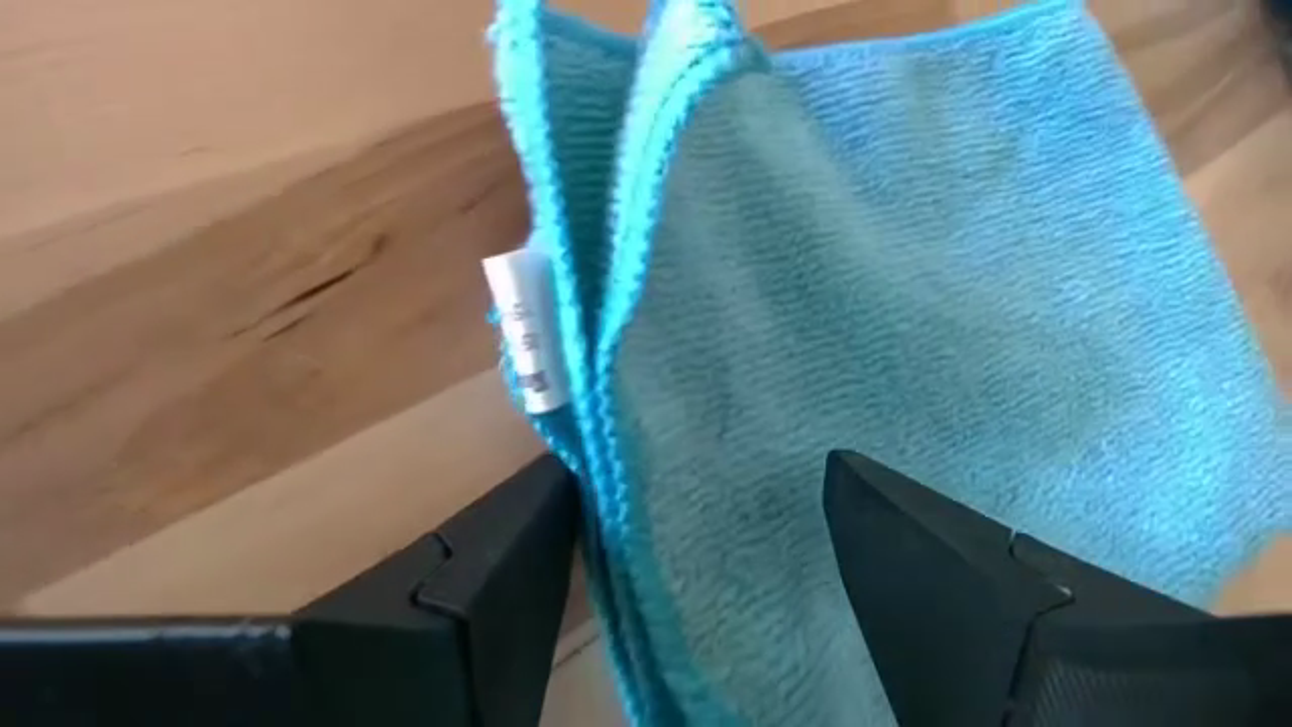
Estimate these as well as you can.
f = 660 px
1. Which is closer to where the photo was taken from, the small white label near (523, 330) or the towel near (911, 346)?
The small white label
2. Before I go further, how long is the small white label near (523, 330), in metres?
0.024 m
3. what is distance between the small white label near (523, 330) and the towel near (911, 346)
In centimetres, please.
8.3 cm
